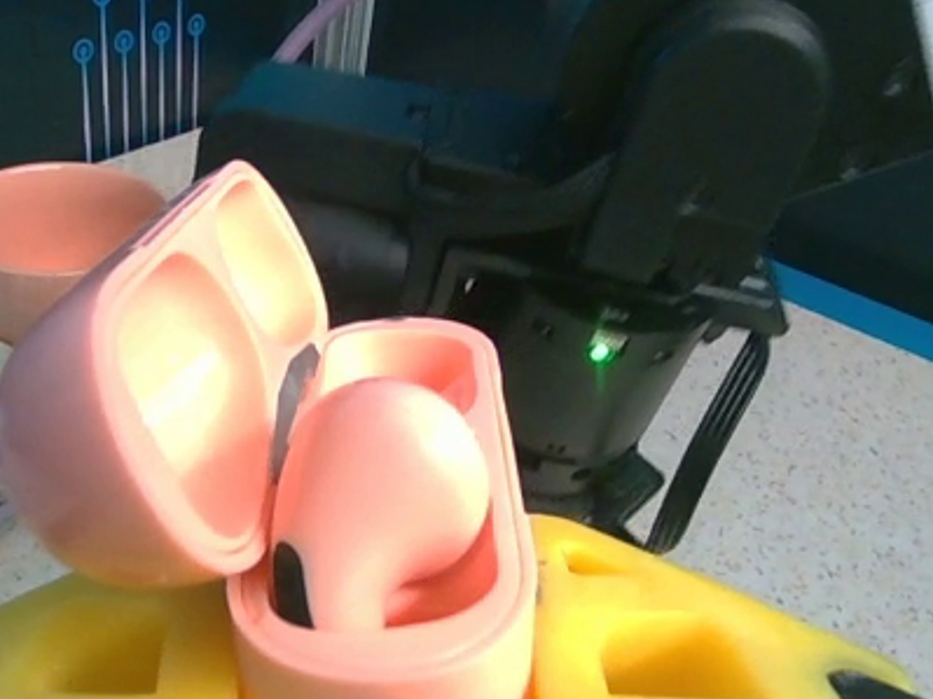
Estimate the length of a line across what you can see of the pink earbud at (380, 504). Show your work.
Real span: about 1.4 cm
Edges: (274, 504), (487, 504)
Span in pixels = 487 - 274 = 213 px
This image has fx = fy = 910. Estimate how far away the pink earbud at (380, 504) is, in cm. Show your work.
Depth = focal length * real span / span in pixels = 910 * 1.4 / 213 = 6.0 cm
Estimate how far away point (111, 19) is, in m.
0.67
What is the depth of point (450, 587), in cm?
6.1
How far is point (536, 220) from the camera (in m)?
0.18
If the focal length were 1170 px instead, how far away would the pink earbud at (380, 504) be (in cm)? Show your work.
Depth = focal length * real span / span in pixels = 1170 * 1.4 / 213 = 7.7 cm
